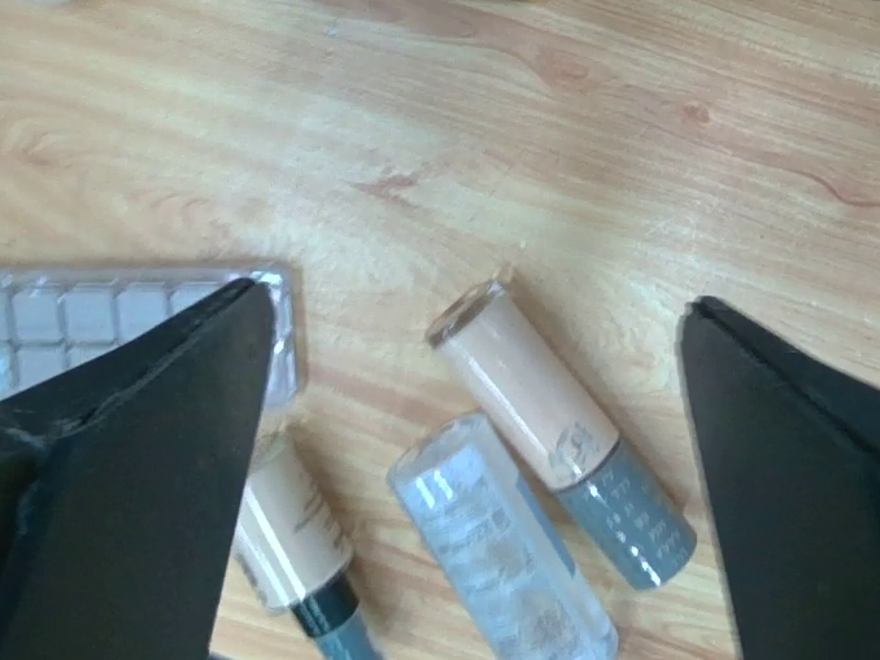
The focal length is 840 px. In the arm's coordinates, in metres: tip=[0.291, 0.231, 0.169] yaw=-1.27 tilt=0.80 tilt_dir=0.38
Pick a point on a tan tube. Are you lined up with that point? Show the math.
Tan tube: at (547, 416)
Going straight down, the gripper lands at: (516, 223)
Offset right in the picture: about 0.011 m
Offset up in the picture: about -0.062 m
Picture right, in the arm's axes = (cos(yaw), sin(yaw)) = (cos(-1.27), sin(-1.27)) = (0.296, -0.955)
Picture up, in the arm's axes = (-sin(yaw), cos(yaw)) = (0.955, 0.296)
Move = offset right * picture right + offset up * picture up = 0.011 * (0.296, -0.955) + (-0.062) * (0.955, 0.296) = (-0.056, -0.029) m
Target = tip + move = (0.291, 0.231) + (-0.056, -0.029) = (0.235, 0.202) m
Distance to move = sqrt((-0.056)^2 + (-0.029)^2) = 0.063 m
Lined up (within 0.02 m)? 0.063 >= 0.02, so no
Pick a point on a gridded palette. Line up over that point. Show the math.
Gridded palette: at (46, 319)
Going straight down, the gripper lands at: (516, 223)
Offset right in the picture: about -0.176 m
Offset up in the picture: about -0.035 m
Picture right, in the arm's axes = (cos(yaw), sin(yaw)) = (cos(-1.27), sin(-1.27)) = (0.296, -0.955)
Picture up, in the arm's axes = (-sin(yaw), cos(yaw)) = (0.955, 0.296)
Move = offset right * picture right + offset up * picture up = -0.176 * (0.296, -0.955) + (-0.035) * (0.955, 0.296) = (-0.086, 0.158) m
Target = tip + move = (0.291, 0.231) + (-0.086, 0.158) = (0.205, 0.389) m
Distance to move = sqrt((-0.086)^2 + 0.158^2) = 0.180 m
Already lined up (within 0.02 m)? 0.180 >= 0.02, so no
